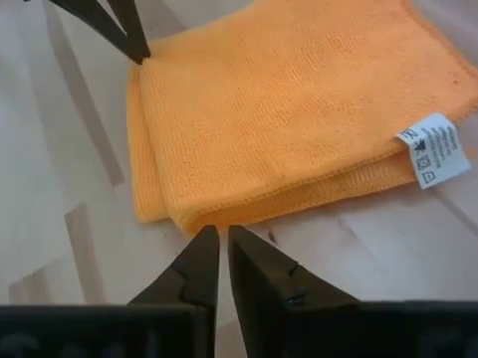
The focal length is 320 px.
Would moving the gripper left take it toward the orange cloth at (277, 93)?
No.
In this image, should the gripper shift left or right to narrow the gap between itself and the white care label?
right
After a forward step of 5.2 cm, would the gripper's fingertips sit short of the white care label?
No.
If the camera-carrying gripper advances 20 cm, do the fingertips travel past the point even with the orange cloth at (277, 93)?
Yes.
